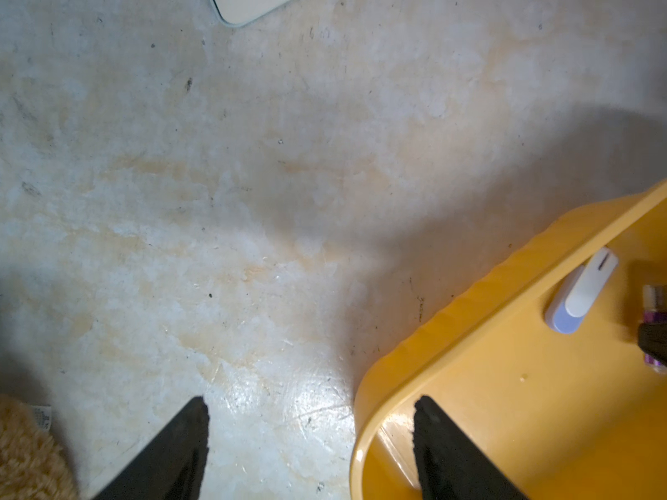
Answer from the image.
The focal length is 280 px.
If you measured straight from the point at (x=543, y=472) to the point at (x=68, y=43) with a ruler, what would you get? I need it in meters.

0.424 meters

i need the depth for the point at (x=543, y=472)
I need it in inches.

7.9 inches

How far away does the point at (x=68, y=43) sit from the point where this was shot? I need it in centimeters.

17.9 centimeters

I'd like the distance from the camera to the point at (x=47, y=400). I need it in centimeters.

18.5 centimeters

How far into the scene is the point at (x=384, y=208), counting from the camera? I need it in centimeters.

19.3 centimeters

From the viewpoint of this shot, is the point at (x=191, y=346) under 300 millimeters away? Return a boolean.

true

